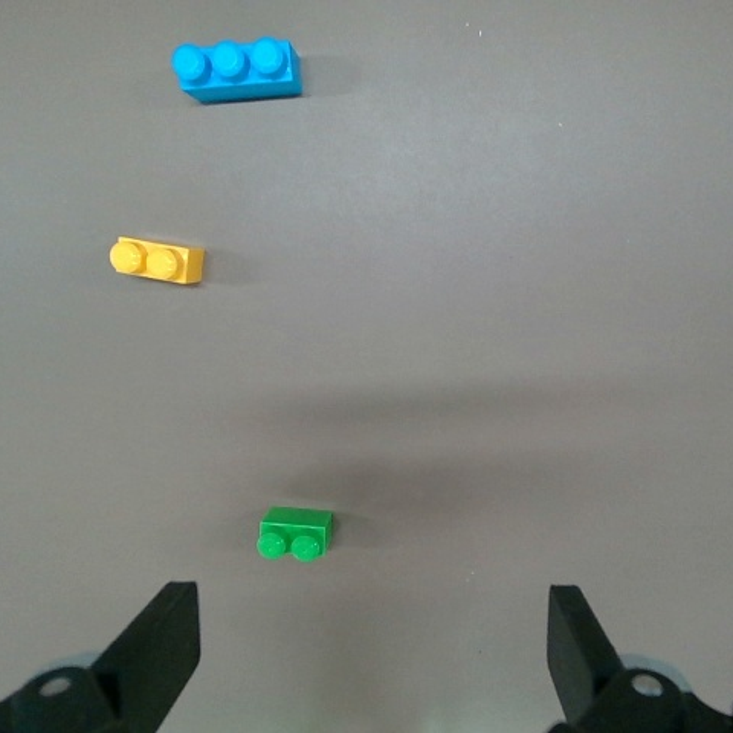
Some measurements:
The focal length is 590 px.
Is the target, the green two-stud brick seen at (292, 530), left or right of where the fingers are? left
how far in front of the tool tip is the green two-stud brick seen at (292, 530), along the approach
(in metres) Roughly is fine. 0.38
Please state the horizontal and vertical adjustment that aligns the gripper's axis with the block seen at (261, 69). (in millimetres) 112 to the left, 277 up
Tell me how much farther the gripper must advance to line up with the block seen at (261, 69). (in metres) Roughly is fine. 0.33
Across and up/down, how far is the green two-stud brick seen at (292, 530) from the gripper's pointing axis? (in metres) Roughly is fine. 0.10 to the left, 0.12 down
